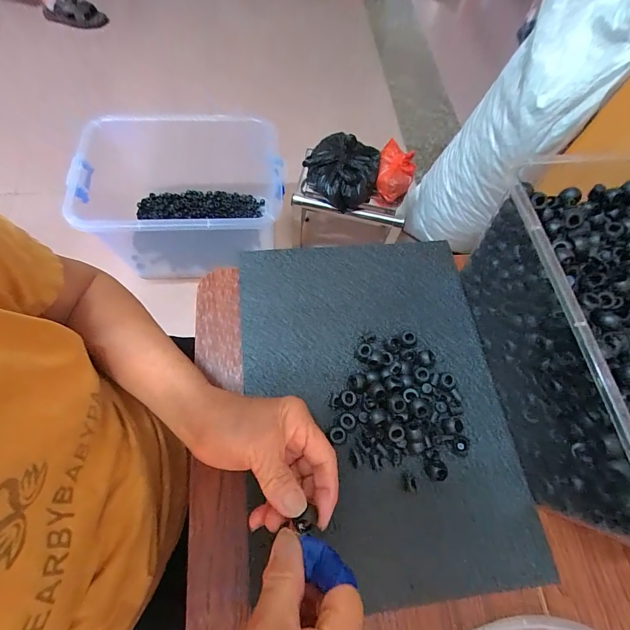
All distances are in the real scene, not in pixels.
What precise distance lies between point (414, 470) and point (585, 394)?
145 millimetres

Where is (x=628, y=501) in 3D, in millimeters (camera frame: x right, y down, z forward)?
(196, 117, 209)

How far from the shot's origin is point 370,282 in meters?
0.378

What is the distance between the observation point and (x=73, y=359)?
0.256 metres

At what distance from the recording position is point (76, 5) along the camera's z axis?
141.6 centimetres

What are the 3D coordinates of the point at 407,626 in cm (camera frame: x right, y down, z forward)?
(7.3, 24.6, 26.3)

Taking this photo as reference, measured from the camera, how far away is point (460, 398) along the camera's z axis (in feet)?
1.062

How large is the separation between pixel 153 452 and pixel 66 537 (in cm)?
9.8

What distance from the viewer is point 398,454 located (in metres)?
0.300

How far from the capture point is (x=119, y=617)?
270 mm

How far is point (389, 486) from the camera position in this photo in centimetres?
29.3

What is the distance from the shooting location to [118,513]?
270 mm

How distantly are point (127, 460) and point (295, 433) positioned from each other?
0.161m

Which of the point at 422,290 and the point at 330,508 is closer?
the point at 330,508

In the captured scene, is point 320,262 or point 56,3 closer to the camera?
point 320,262

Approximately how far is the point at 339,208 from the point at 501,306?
590mm

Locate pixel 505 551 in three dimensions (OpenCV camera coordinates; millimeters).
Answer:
(158, 196, 276)

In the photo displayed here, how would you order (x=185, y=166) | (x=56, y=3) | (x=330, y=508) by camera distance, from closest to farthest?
(x=330, y=508), (x=185, y=166), (x=56, y=3)

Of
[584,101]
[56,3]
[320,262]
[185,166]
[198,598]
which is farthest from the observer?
[56,3]

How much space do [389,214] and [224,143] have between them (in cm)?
61.8

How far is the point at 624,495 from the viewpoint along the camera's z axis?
0.692 feet

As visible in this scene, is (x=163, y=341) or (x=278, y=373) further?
(x=278, y=373)

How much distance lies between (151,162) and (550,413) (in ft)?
4.615
